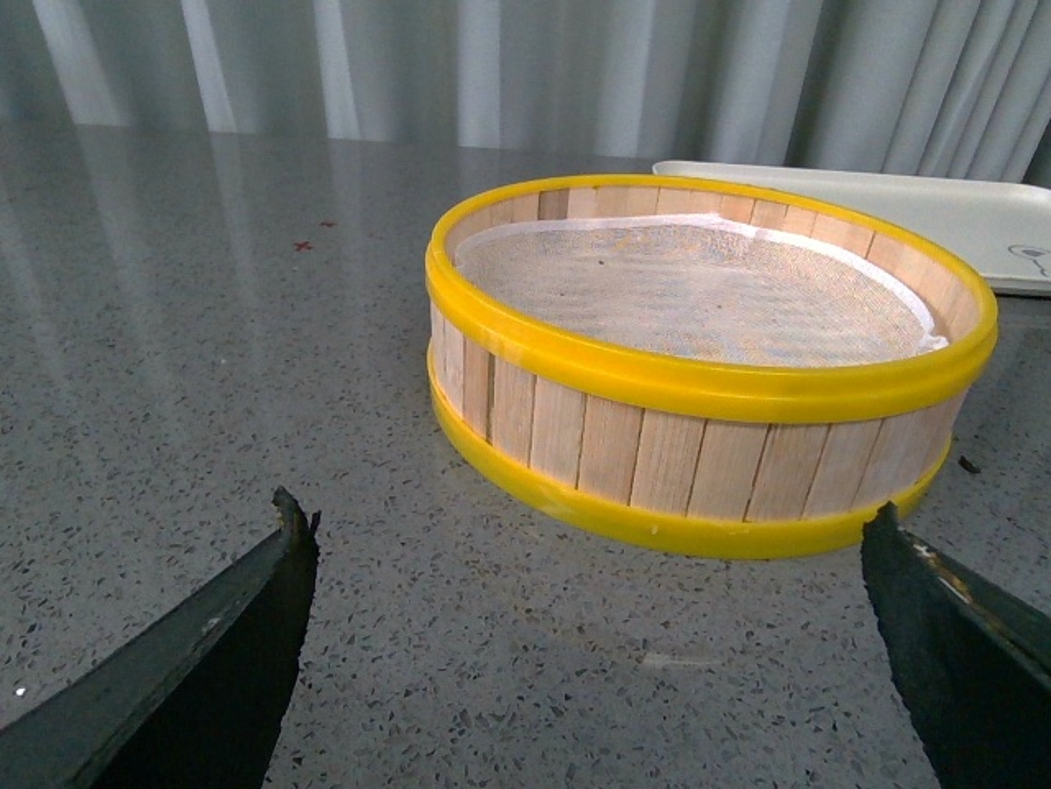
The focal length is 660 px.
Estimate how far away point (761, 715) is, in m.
0.164
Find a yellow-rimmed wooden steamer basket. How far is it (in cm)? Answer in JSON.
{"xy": [644, 447], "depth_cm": 19.3}
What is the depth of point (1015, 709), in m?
0.072
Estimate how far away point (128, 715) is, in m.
0.062
